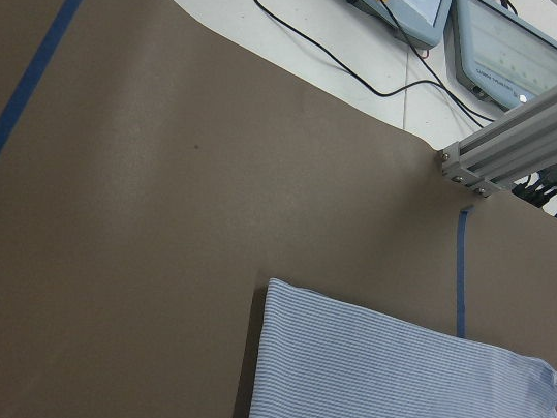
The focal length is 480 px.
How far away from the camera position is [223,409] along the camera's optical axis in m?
0.307

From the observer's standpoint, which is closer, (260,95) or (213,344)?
(213,344)

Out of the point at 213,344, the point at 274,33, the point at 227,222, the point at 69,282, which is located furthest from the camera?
the point at 274,33

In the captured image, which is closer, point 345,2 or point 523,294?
point 523,294

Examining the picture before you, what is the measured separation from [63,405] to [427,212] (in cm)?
34.9

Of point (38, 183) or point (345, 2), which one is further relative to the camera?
point (345, 2)

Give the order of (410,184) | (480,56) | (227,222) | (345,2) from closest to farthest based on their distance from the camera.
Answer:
(227,222)
(410,184)
(345,2)
(480,56)

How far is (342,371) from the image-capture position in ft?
1.170

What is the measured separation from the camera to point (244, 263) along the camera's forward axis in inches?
13.86

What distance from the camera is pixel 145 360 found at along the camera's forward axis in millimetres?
294

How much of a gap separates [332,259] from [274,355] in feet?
0.317

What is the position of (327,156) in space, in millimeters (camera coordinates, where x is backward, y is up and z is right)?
(-429, 47, 43)

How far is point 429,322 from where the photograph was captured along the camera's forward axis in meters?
0.420

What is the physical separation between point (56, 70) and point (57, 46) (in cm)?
2.1

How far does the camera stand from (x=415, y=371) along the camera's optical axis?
1.273ft

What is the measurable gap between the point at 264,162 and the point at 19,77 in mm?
183

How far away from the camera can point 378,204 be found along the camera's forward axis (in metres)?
0.440

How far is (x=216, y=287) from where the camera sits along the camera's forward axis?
33.4 cm

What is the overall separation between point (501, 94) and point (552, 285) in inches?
14.23

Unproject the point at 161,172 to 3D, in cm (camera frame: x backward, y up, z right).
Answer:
(-34.5, 2.6, -8.4)

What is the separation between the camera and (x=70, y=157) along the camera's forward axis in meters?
0.316

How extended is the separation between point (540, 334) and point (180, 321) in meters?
0.379

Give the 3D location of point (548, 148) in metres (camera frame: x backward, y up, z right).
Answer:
(-0.429, 0.054, 0.240)
